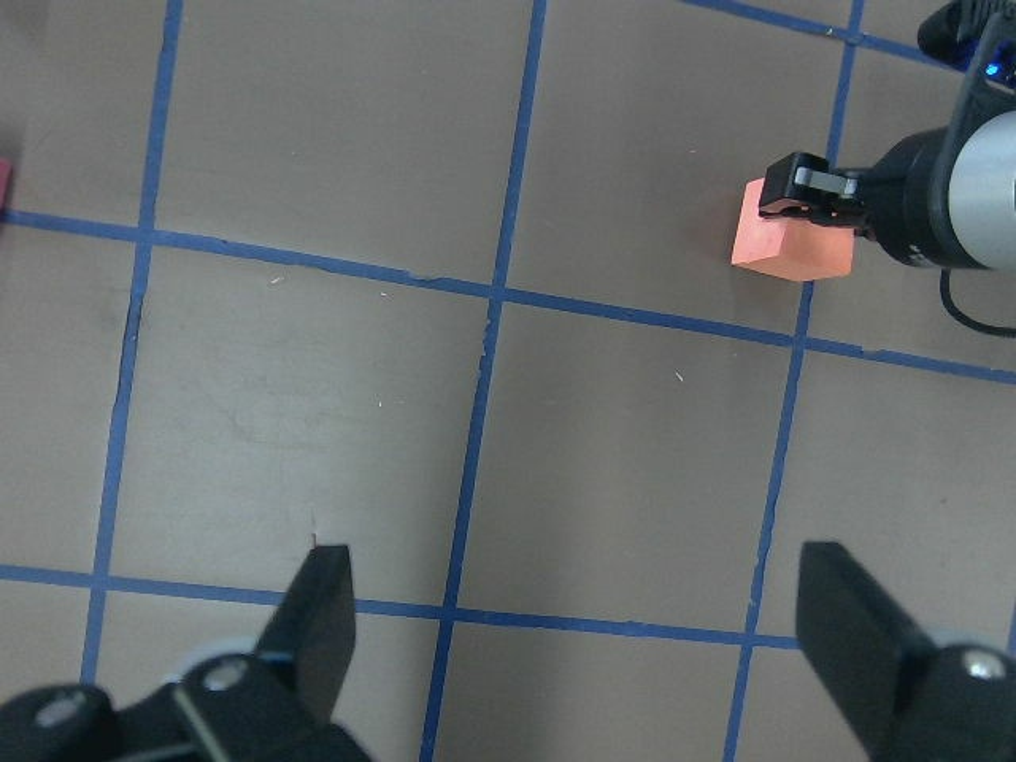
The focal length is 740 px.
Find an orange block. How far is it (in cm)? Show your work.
Position in the image: (796, 250)
Opposite edges: (741, 221), (851, 249)
Size in pixels = √((851 - 741)² + (249 - 221)²) = 114 px
True size ≈ 7.7 cm
Distance = focal length × true size / size in pixels = 740 × 7.7 / 114 = 50.0 cm
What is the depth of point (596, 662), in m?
0.562
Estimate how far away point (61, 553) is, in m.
0.494
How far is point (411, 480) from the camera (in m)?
0.530
